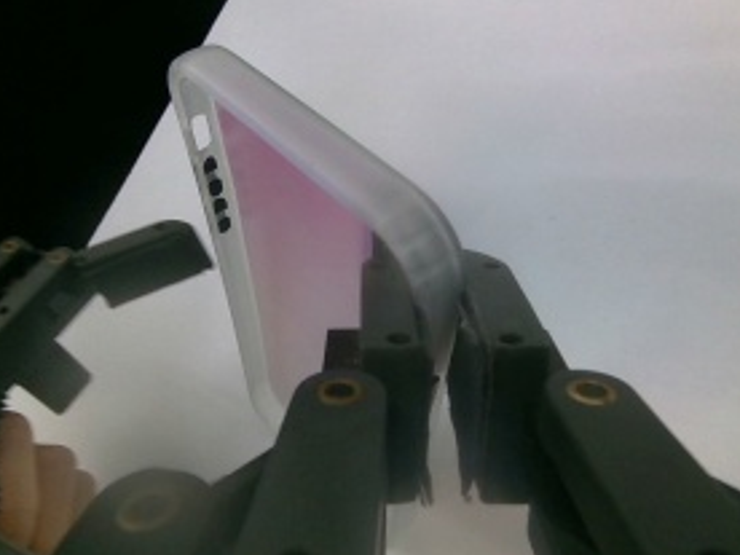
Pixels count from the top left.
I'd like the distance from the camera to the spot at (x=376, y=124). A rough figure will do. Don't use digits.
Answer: Thirty-one centimetres.
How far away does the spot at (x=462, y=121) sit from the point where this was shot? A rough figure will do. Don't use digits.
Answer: Twenty-seven centimetres.
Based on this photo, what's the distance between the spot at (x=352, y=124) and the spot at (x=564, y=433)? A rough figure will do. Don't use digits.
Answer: Twenty-eight centimetres.
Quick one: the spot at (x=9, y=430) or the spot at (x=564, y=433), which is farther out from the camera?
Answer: The spot at (x=9, y=430).
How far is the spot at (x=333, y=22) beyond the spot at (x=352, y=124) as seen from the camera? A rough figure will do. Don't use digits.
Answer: Five centimetres.
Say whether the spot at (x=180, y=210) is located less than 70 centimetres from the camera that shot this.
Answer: Yes.
